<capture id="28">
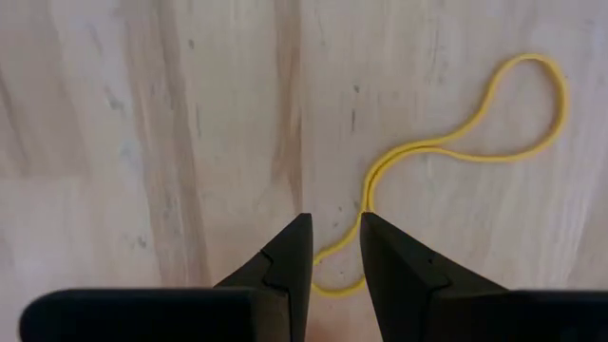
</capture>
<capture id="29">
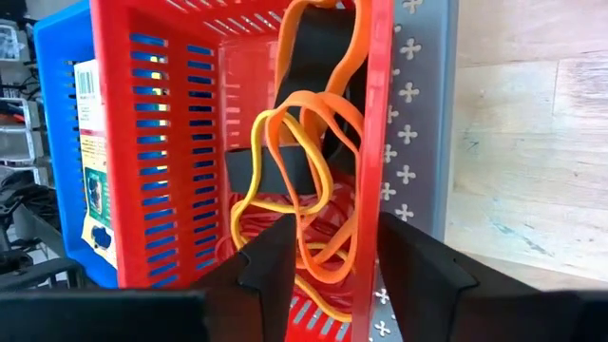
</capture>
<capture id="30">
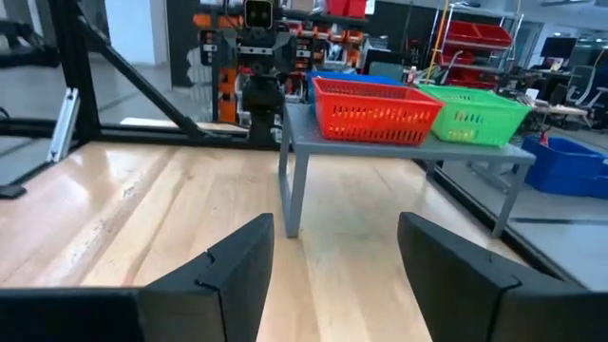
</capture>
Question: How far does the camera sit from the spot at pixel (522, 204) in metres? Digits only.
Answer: 2.41

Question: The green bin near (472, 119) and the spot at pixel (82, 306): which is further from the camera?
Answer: green bin near (472, 119)

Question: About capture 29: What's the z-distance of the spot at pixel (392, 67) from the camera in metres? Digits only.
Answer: 0.11

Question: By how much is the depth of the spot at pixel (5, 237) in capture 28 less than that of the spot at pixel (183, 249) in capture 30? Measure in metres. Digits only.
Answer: 0.23

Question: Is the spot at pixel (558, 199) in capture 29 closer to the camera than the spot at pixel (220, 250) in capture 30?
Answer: no

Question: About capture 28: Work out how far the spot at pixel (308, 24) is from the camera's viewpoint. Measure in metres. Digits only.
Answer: 0.12

